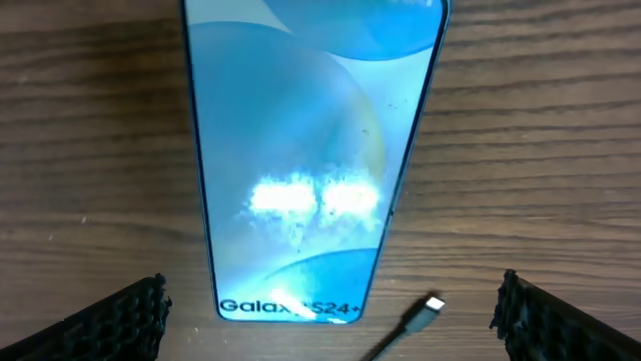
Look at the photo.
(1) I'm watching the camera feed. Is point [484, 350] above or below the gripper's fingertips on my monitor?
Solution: below
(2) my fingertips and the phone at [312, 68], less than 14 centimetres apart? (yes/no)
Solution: yes
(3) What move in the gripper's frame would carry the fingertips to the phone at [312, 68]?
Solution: 0.2 centimetres to the left, 6.0 centimetres up, 3.1 centimetres forward
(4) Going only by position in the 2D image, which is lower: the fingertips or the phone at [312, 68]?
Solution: the fingertips
